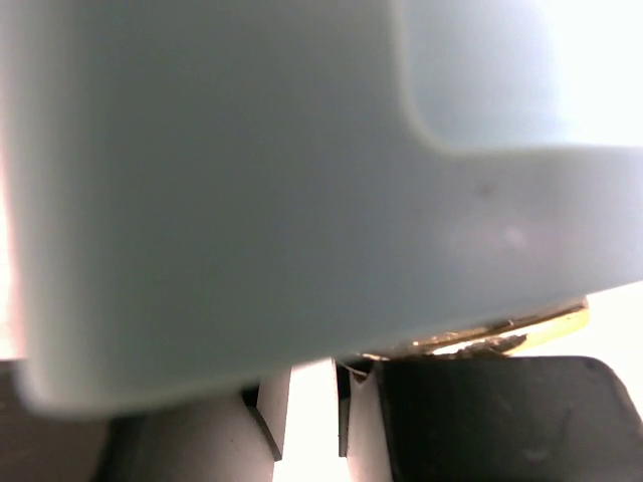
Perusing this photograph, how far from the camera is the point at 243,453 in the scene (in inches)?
2.61

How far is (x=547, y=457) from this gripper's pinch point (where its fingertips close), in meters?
0.123

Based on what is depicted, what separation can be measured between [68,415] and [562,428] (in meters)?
0.039

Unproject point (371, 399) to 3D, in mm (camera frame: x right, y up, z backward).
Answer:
(5, -15, -38)

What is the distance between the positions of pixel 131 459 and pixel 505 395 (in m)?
0.032

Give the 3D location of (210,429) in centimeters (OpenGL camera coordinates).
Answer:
(-1.5, -2.4, -5.2)

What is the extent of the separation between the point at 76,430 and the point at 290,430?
150 mm

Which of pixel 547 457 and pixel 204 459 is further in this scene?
pixel 204 459

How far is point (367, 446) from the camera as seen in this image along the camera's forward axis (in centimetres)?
4.2

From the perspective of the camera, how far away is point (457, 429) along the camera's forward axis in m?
0.030

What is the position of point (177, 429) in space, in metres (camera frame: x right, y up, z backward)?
(-0.016, -0.020, -0.042)

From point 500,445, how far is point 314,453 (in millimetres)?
160

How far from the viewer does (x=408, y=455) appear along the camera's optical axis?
0.029 m

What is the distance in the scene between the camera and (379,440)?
33 millimetres

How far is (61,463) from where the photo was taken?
0.096ft

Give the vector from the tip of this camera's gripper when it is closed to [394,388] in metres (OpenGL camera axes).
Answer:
(0.012, 0.004, 0.116)

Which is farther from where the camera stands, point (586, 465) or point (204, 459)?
point (204, 459)

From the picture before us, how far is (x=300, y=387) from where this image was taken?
16.6 centimetres

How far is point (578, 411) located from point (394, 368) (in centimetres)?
1.5

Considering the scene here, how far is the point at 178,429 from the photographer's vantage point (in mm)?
42

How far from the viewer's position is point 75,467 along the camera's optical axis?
2.9 cm

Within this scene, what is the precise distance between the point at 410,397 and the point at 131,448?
0.078ft
